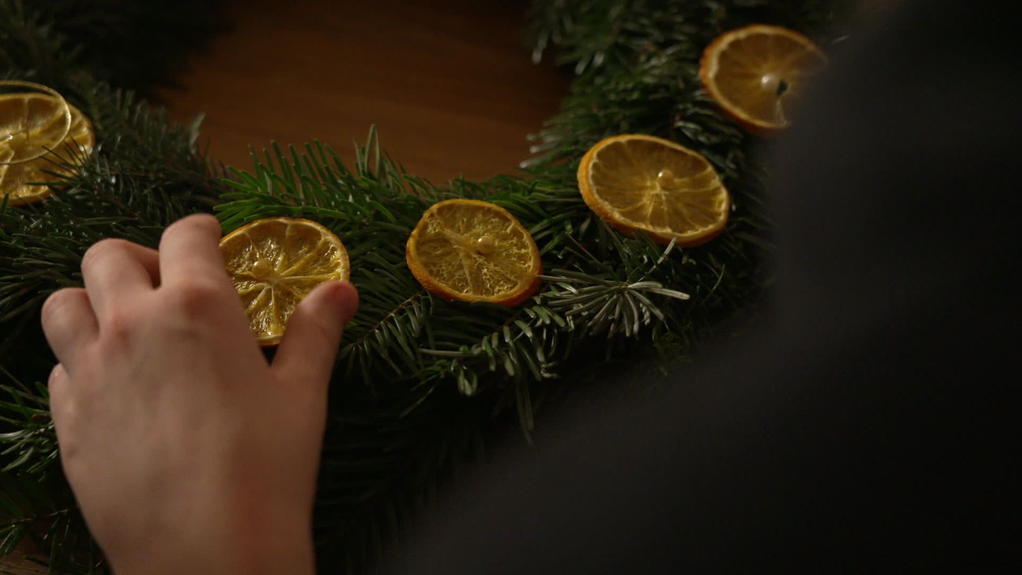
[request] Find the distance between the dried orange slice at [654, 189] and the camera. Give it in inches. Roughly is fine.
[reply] Looks like 18 in.
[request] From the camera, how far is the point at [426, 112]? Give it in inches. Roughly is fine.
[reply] That's 23 in.
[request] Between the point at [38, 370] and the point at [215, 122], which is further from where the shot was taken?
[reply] the point at [215, 122]
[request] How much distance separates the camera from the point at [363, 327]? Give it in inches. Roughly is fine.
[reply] About 15 in.
